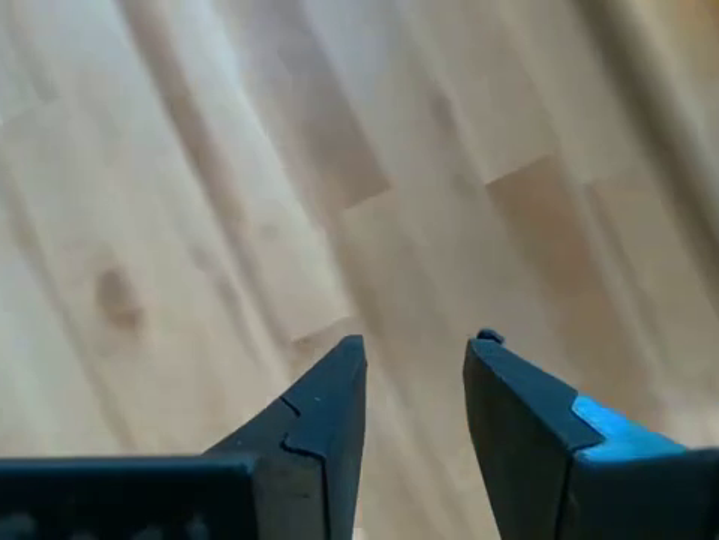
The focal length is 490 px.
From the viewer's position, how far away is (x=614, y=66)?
0.793 feet

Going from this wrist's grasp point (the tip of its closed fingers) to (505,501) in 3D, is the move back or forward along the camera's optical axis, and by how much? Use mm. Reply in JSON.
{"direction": "back", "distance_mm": 28}

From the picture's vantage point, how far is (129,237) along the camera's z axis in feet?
0.825

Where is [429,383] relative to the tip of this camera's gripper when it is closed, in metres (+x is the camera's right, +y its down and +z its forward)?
(0.022, 0.038, 0.136)

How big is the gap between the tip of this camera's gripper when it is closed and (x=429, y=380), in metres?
0.143

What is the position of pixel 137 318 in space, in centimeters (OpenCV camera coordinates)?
(-11.5, 2.5, 25.1)

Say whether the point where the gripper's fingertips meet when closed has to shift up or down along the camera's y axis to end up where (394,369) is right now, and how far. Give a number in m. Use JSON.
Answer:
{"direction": "down", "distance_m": 0.031}

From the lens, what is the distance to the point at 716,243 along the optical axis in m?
0.240

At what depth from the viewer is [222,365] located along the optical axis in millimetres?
249

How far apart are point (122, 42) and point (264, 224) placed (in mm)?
120

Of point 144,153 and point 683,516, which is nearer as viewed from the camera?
point 683,516

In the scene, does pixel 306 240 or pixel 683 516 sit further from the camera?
pixel 306 240

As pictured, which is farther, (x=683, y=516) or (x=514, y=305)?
(x=514, y=305)

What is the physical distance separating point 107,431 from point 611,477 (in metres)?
0.262

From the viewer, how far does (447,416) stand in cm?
24.5

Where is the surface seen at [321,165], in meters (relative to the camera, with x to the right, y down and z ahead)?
(-0.019, -0.053, 0.247)

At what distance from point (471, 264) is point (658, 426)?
126 millimetres

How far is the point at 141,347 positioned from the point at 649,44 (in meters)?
0.274

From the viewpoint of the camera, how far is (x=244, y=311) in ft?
0.817

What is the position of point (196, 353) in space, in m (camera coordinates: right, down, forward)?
(-0.083, 0.043, 0.250)

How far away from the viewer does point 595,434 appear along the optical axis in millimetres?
62

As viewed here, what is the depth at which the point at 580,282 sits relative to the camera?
24.2 cm

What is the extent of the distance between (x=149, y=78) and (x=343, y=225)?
0.126 m

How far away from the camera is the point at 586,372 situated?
0.793ft

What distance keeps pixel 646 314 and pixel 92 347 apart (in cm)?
28.4
